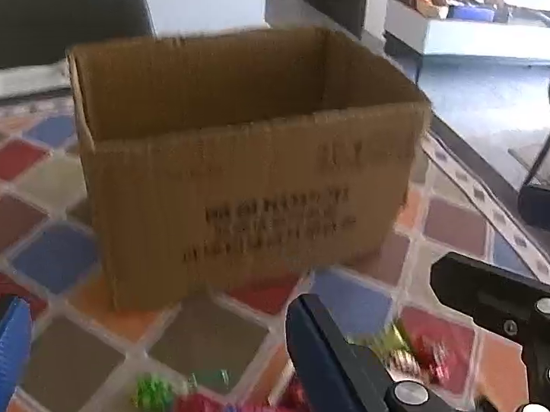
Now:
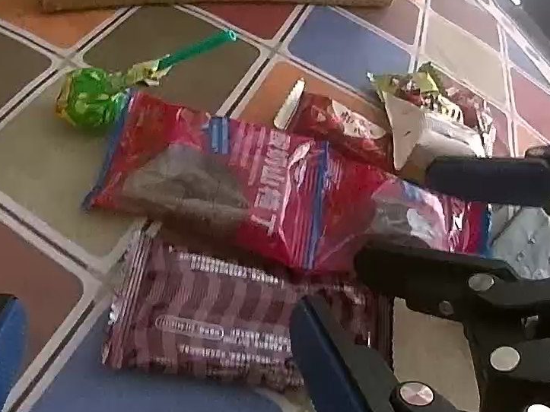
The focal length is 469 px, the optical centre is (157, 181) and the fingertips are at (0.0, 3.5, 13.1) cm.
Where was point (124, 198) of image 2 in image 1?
out of view
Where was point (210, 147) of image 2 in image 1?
out of view
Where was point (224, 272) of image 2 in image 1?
out of view
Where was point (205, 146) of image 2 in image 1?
out of view
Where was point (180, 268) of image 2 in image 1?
out of view
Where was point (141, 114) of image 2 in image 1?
[183, 409]
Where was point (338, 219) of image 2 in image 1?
out of view
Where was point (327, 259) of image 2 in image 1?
out of view
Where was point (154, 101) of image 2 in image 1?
[191, 402]
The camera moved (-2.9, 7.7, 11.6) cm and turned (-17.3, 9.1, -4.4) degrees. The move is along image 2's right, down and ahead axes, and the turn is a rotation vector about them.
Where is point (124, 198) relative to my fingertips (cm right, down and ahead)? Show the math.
Same point in image 1: out of view, so can't triangulate
Depth by eye ~ 16.0 cm
Right of the camera = (x - centre x) * depth / focal length = (124 - 157) * 16.0 / 469 = -1.1 cm
Down from the camera = (y - centre y) * depth / focal length = (198 - 181) * 16.0 / 469 = 0.6 cm
From the fingertips = (right, down, depth) - fingertips = (-1.1, 0.6, 16.0) - (0.0, 3.5, 13.1) = (-1.1, -2.9, 2.9) cm
Between the fingers? no
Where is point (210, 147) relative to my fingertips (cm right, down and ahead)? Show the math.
Same point in image 1: out of view, so can't triangulate
Depth by eye ~ 16.4 cm
Right of the camera = (x - centre x) * depth / focal length = (210 - 157) * 16.4 / 469 = 1.9 cm
Down from the camera = (y - centre y) * depth / focal length = (147 - 181) * 16.4 / 469 = -1.2 cm
From the fingertips = (right, down, depth) - fingertips = (1.9, -1.2, 16.4) - (0.0, 3.5, 13.1) = (1.9, -4.7, 3.3) cm
Between the fingers? no
